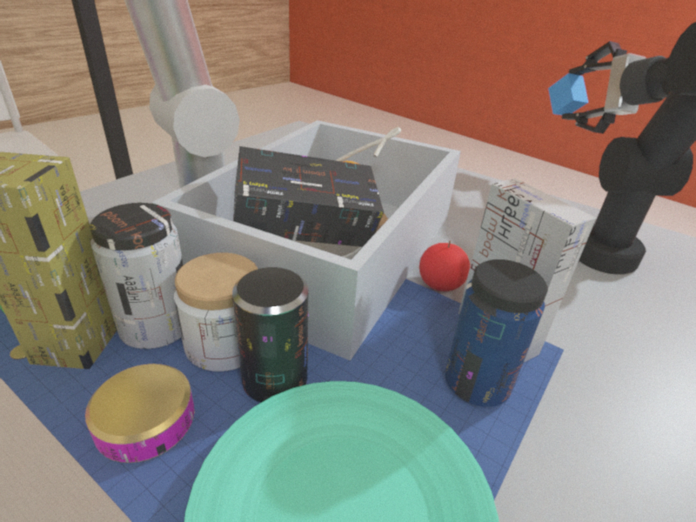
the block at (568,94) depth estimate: 83.9 cm
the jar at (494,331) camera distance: 39.0 cm
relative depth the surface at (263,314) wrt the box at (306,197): -14.7 cm
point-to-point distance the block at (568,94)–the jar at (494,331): 64.8 cm
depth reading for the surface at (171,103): 58.4 cm
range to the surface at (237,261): 46.4 cm
